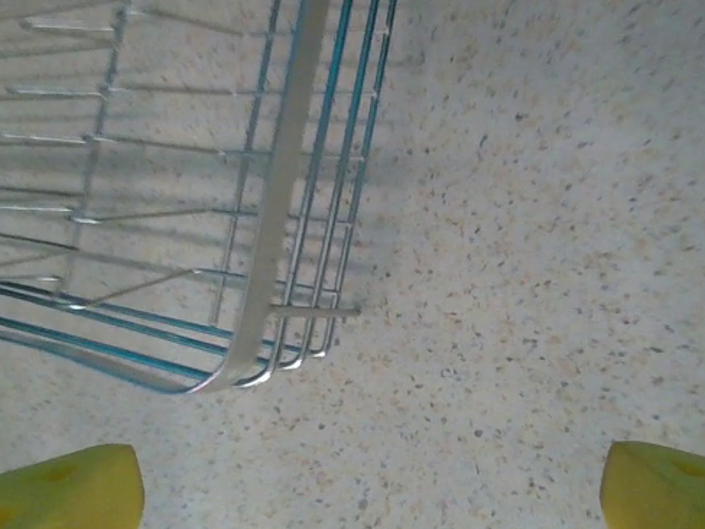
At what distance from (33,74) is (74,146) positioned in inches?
3.18

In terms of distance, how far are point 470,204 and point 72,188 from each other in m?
0.265

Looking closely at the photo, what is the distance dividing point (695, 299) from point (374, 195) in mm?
141

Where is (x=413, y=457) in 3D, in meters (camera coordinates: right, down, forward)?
(0.027, 0.084, 0.245)

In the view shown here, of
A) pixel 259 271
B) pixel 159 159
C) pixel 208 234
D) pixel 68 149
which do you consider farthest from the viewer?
pixel 68 149

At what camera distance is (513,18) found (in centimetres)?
25.3

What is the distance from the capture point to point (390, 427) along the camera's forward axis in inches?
9.91

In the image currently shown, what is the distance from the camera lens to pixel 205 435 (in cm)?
29.6

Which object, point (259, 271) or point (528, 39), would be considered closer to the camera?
point (259, 271)

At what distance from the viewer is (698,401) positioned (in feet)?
0.661

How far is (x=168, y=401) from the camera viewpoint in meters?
0.310

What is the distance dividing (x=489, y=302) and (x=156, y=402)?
0.191 metres

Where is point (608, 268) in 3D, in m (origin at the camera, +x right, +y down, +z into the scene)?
(0.101, 0.001, 0.221)

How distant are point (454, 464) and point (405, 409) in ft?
0.101

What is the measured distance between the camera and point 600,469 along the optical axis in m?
0.212

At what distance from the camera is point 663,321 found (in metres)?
0.210

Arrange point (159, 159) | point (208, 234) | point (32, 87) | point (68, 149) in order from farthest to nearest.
point (32, 87), point (68, 149), point (159, 159), point (208, 234)

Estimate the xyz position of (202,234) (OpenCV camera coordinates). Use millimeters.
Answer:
(-83, -16, 315)

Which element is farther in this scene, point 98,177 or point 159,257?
point 98,177

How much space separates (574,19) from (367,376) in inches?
7.15

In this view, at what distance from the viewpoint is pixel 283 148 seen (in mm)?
163

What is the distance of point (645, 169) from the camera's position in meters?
0.220

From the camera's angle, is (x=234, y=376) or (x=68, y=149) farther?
(x=68, y=149)
